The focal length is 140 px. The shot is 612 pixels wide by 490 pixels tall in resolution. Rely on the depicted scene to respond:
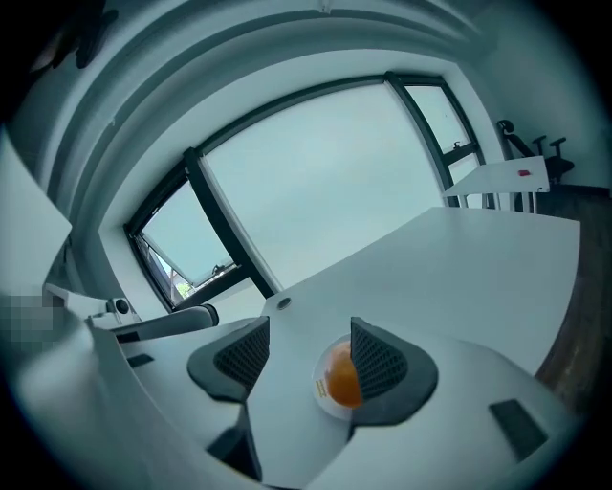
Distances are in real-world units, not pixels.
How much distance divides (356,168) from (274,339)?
0.960 metres

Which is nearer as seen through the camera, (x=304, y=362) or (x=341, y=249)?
(x=304, y=362)

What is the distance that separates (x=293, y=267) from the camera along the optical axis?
3.049ft

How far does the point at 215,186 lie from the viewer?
0.763m

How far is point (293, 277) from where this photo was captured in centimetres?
94.4

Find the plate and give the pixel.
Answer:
[318, 389]

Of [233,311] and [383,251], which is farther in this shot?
[233,311]

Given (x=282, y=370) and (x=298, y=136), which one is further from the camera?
(x=298, y=136)

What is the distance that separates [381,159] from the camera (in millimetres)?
819

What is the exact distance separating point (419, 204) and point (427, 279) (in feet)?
3.069

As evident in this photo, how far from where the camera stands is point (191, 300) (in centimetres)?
86.4

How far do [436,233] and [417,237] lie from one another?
0.212 feet

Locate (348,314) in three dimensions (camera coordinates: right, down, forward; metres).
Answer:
(0.094, 0.161, 0.306)

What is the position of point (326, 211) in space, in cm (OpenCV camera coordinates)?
(11.7, -19.7, 87.0)

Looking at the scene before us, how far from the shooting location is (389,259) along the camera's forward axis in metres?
0.406

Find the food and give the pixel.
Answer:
(339, 378)

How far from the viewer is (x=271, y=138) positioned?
2.468 ft

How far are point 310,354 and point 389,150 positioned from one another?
1.165m

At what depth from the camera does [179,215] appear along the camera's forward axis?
0.834 m
